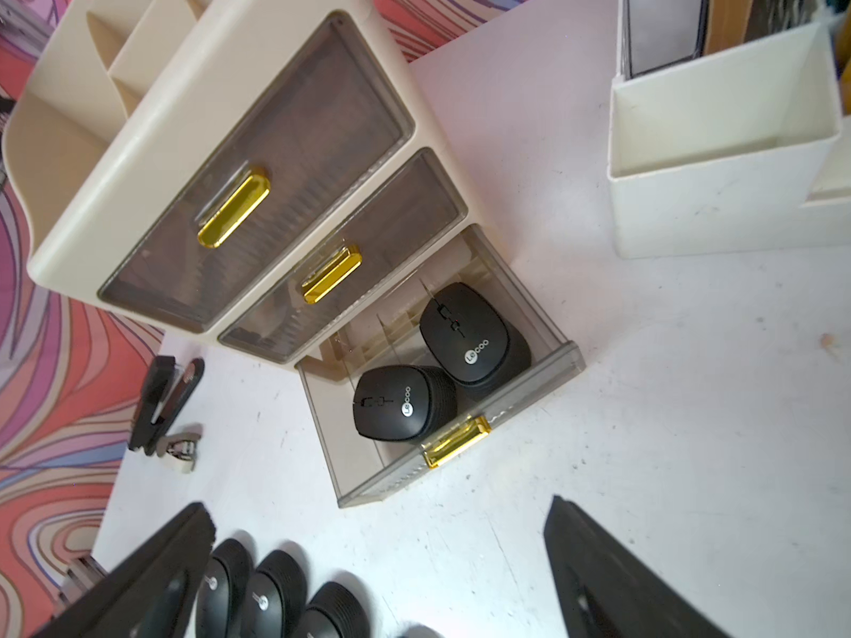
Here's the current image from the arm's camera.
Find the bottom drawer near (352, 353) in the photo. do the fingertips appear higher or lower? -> lower
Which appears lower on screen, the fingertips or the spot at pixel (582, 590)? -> the spot at pixel (582, 590)
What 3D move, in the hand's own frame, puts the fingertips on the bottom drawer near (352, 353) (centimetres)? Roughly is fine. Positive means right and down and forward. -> (-3, 11, 26)
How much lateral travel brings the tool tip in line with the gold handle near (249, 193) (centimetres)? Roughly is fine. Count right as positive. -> -7
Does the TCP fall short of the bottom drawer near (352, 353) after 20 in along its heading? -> no
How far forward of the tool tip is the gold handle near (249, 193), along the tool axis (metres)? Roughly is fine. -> 0.13
